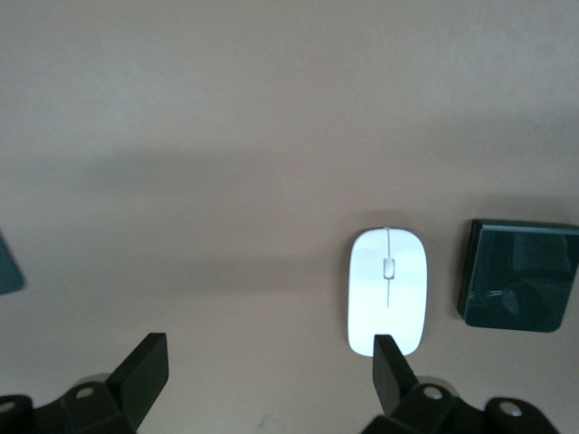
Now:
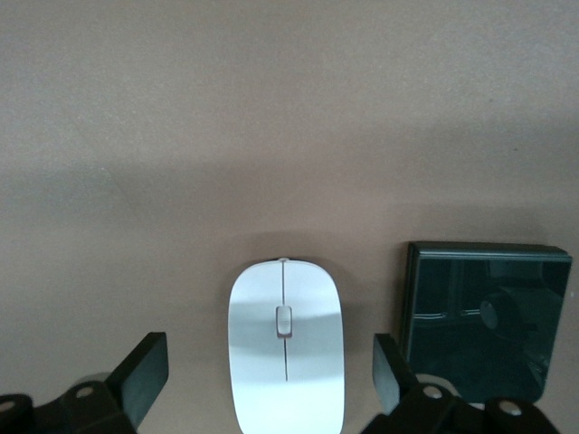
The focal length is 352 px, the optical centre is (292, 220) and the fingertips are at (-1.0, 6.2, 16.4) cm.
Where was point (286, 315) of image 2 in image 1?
[390, 264]
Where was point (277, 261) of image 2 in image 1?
[382, 229]
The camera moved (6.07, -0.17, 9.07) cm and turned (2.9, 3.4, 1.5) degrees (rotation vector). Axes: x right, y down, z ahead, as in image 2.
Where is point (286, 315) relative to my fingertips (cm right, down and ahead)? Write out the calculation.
Same point in image 1: (390, 264)
Lens distortion: small
Without the rotation = (390, 264) rotated by (-2.9, -3.4, -1.5) degrees = (370, 279)
Parallax in x = 370 - 286 = 84 px
Pixels from centre = 370 - 292 = 78 px
Depth = (focal length × move right - pixels from centre × move ahead) / parallax = (352 × 6.07 - 78 × 9.07) / 84 = (2136.64 - 707.46) / 84 = 1429.18 / 84 = 17.0 cm
Right of the camera = (x - centre x) × depth / focal length = (286 - 292) × 17.0 / 352 = -0.3 cm
Down from the camera = (y - centre y) × depth / focal length = (315 - 220) × 17.0 / 352 = 4.6 cm
Offset = (right, down, depth) - fingertips = (-0.3, 4.6, 17.0) - (-1.0, 6.2, 16.4) = (0.7, -1.6, 0.6) cm
Between the fingers? maybe
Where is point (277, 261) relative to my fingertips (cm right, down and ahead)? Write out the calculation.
Same point in image 1: (382, 229)
Lens distortion: small
Without the rotation = (382, 229) rotated by (-2.9, -3.4, -1.5) degrees = (361, 245)
Parallax in x = 361 - 277 = 84 px
Pixels from centre = 361 - 292 = 69 px
Depth = (focal length × move right - pixels from centre × move ahead) / parallax = (352 × 6.07 - 69 × 9.07) / 84 = (2136.64 - 625.83) / 84 = 1510.81 / 84 = 18.0 cm
Right of the camera = (x - centre x) × depth / focal length = (277 - 292) × 18.0 / 352 = -0.8 cm
Down from the camera = (y - centre y) × depth / focal length = (261 - 220) × 18.0 / 352 = 2.1 cm
Offset = (right, down, depth) - fingertips = (-0.8, 2.1, 18.0) - (-1.0, 6.2, 16.4) = (0.2, -4.1, 1.6) cm
Between the fingers? no
